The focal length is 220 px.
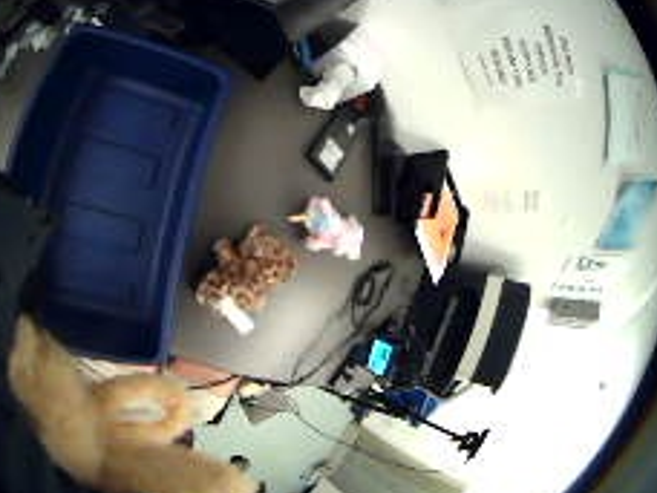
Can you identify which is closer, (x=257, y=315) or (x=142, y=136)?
(x=142, y=136)

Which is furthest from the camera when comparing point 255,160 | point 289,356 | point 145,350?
point 289,356

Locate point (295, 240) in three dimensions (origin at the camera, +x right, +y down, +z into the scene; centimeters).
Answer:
(-6.3, -1.0, 42.2)

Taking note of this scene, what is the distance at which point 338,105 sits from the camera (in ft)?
1.43

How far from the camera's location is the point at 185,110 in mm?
237

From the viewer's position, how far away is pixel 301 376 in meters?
0.50

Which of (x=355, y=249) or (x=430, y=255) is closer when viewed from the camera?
(x=355, y=249)

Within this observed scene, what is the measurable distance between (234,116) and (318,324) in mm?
467

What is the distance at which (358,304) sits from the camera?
0.58 meters

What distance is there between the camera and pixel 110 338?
0.17 meters

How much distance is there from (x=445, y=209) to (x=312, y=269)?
1.621 ft

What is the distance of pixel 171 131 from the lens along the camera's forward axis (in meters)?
0.23

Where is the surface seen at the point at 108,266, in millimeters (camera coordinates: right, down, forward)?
(-295, 46, 206)

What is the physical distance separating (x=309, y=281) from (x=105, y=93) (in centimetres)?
49.7

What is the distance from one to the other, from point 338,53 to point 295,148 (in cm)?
20.7

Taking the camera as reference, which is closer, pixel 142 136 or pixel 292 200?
pixel 142 136

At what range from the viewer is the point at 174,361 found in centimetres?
43.5

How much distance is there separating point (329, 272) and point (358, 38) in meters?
0.50

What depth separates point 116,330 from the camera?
7.62 inches

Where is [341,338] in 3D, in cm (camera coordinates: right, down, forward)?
(4.0, 24.6, 57.6)

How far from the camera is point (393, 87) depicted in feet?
1.50

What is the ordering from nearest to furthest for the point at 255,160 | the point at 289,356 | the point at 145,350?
the point at 145,350, the point at 255,160, the point at 289,356

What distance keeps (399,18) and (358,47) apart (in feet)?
0.40
